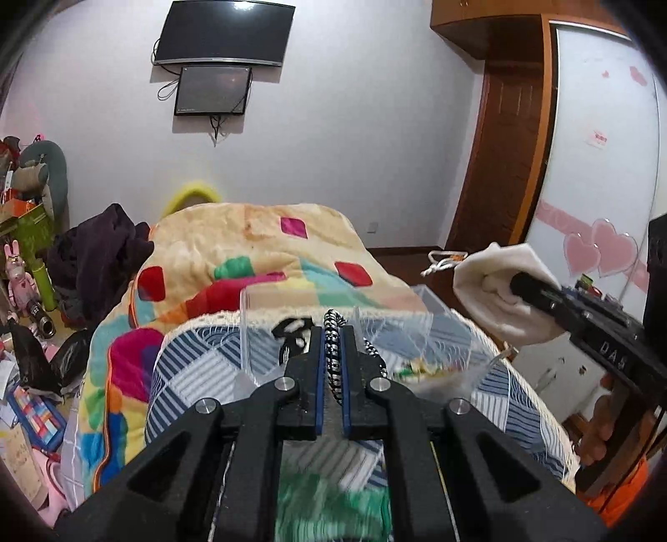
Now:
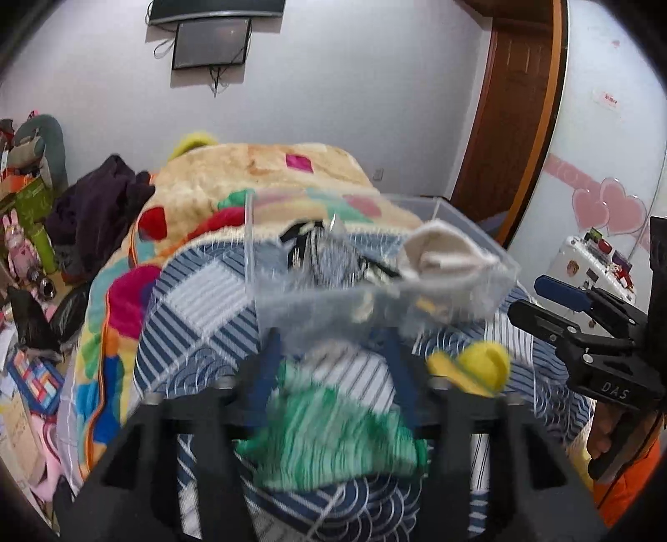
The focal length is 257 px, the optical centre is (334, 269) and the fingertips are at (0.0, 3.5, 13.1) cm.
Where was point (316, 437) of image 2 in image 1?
[302, 512]
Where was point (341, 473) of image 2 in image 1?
[321, 536]
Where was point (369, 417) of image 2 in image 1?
[345, 495]
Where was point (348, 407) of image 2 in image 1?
[328, 488]
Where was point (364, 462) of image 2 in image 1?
[340, 529]
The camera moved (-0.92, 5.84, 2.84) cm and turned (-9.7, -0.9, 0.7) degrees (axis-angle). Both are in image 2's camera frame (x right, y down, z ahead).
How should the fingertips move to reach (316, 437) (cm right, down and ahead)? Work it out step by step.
Same point in image 1: (302, 512)
Lens distortion: too large to triangulate
Estimated depth ≈ 12.6 cm
Right of the camera ≈ -1.0 cm
Down from the camera ≈ 9.8 cm
Offset = (right, down, depth) - fingertips = (-1.0, 9.8, 12.6) - (0.0, 3.5, 13.1) = (-1.0, 6.3, -0.5) cm
Is that point where the fingertips would close? no
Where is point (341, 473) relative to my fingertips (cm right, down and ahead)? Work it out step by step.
Same point in image 1: (321, 536)
Lens distortion: too large to triangulate
Estimated depth ≈ 11.1 cm
Right of the camera ≈ 0.4 cm
Down from the camera ≈ 11.5 cm
Offset = (right, down, depth) - fingertips = (0.4, 11.5, 11.1) - (0.0, 3.5, 13.1) = (0.4, 8.0, -2.0) cm
Is that point where the fingertips would close? no
